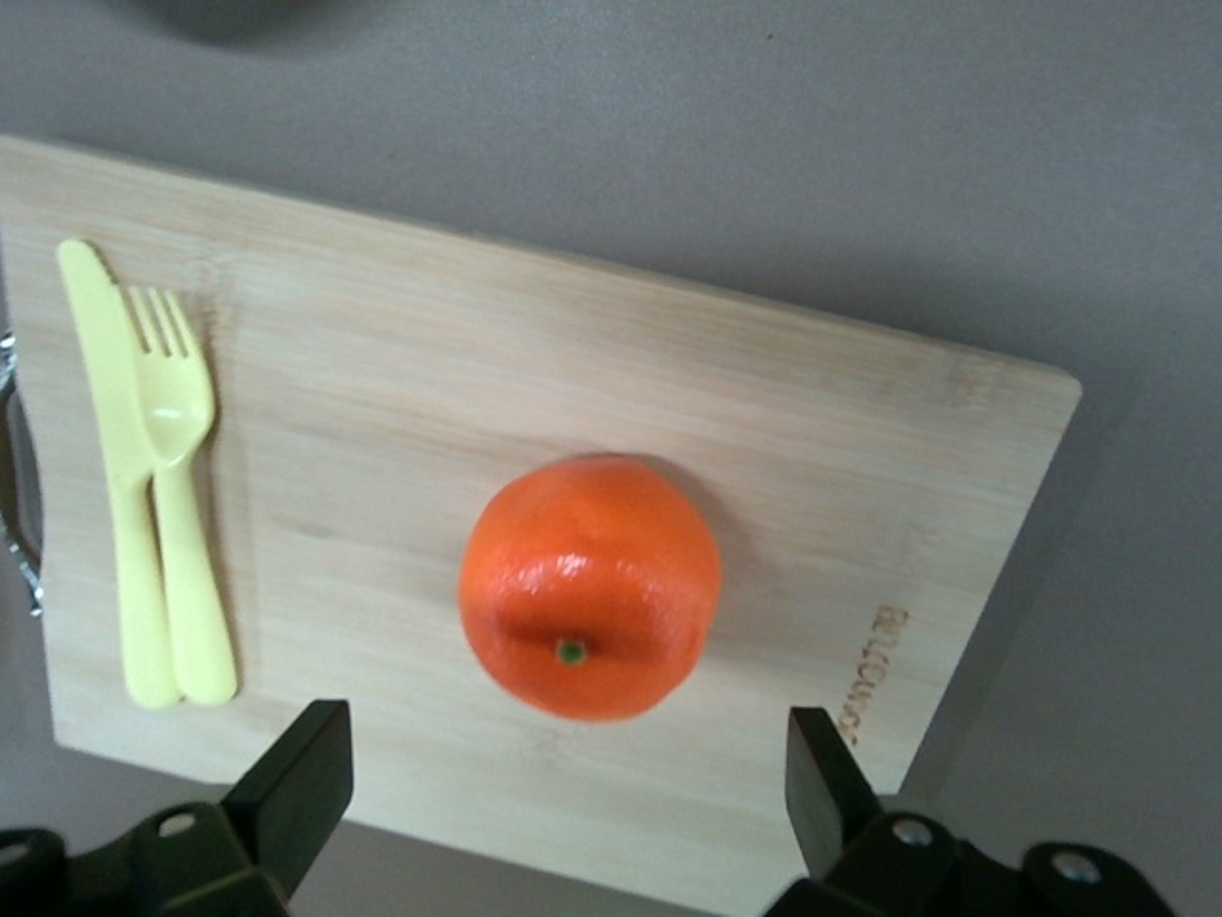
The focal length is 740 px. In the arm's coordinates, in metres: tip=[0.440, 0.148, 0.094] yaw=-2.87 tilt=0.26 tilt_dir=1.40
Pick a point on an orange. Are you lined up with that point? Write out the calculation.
Orange: pixel (589, 581)
Going straight down, the gripper lands at: (592, 660)
Error right in the picture ≈ -0.001 m
Error up in the picture ≈ 0.023 m
Picture right, in the arm's axes = (cos(yaw), sin(yaw)) = (cos(-2.87), sin(-2.87)) = (-0.963, -0.268)
Picture up, in the arm's axes = (-sin(yaw), cos(yaw)) = (0.268, -0.963)
Move = error right · picture right + error up · picture up = -0.001 · (-0.963, -0.268) + 0.023 · (0.268, -0.963) = (0.007, -0.022) m
Target = tip + move = (0.440, 0.148) + (0.007, -0.022) = (0.447, 0.126) m
Distance to move = √(0.007² + (-0.022)²) = 0.023 m
Lined up (within 0.02 m)? 0.023 ≥ 0.02, so no
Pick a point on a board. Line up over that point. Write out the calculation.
Board: pixel (573, 362)
Going straight down, the gripper lands at: (592, 660)
Error right in the picture ≈ -0.012 m
Error up in the picture ≈ 0.070 m
Picture right, in the arm's axes = (cos(yaw), sin(yaw)) = (cos(-2.87), sin(-2.87)) = (-0.963, -0.268)
Picture up, in the arm's axes = (-sin(yaw), cos(yaw)) = (0.268, -0.963)
Move = error right · picture right + error up · picture up = -0.012 · (-0.963, -0.268) + 0.070 · (0.268, -0.963) = (0.030, -0.064) m
Target = tip + move = (0.440, 0.148) + (0.030, -0.064) = (0.470, 0.084) m
Distance to move = √(0.030² + (-0.064)²) = 0.071 m
Already lined up (within 0.02 m)? 0.071 ≥ 0.02, so no
